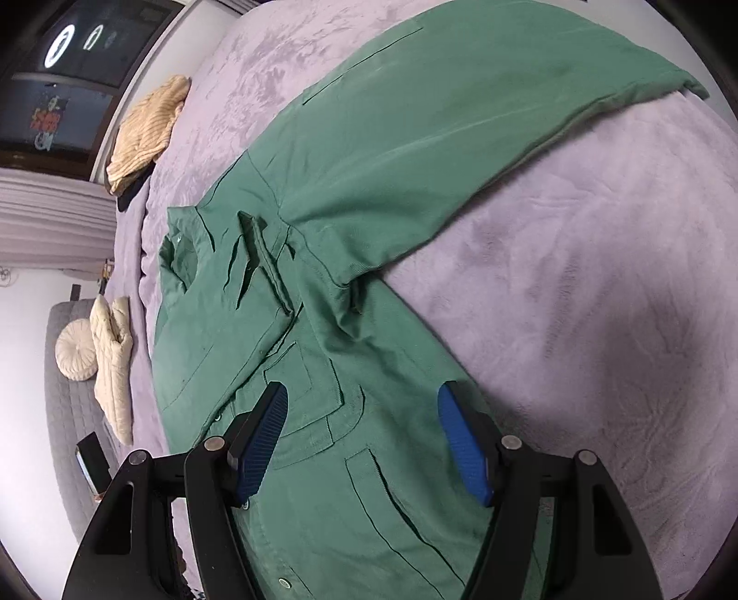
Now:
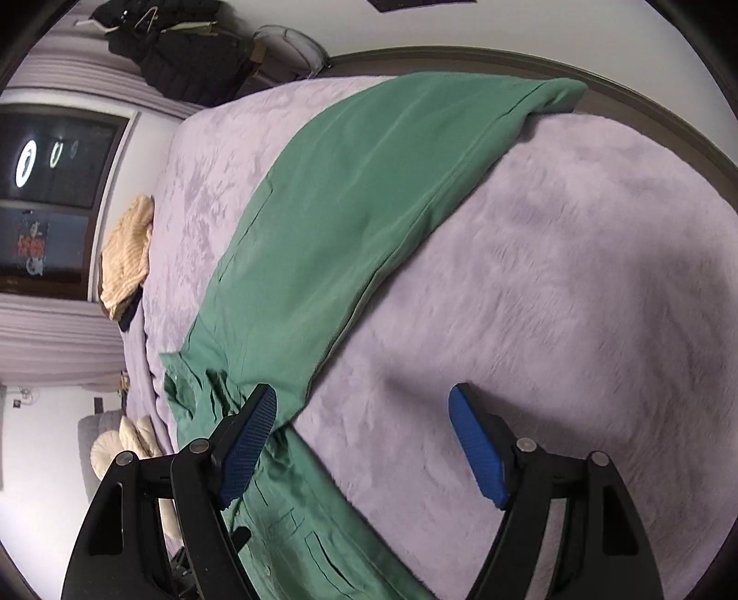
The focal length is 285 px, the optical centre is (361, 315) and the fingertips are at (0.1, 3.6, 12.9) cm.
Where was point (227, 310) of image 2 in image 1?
[302, 136]
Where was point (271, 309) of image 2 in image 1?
[394, 126]
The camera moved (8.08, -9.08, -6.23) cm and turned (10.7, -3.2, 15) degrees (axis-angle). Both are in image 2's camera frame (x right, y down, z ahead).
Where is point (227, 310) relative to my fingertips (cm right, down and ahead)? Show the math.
In image 1: (302, 136)
Lens distortion: too large to triangulate
Depth by eye ~ 29.2 cm
Right of the camera ~ -14.9 cm
Down from the camera ~ -0.5 cm
Offset = (right, down, depth) - fingertips = (-14.9, -0.5, 29.2) - (0.1, 3.6, 12.9) = (-15.0, -4.1, 16.3) cm
Between the fingers? no
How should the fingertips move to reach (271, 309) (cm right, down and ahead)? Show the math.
In image 1: (394, 126)
Lens distortion: too large to triangulate
Depth by eye ~ 22.2 cm
Right of the camera ~ -7.3 cm
Down from the camera ~ -0.4 cm
Offset = (right, down, depth) - fingertips = (-7.3, -0.4, 22.2) - (0.1, 3.6, 12.9) = (-7.4, -4.0, 9.3) cm
Between the fingers? no
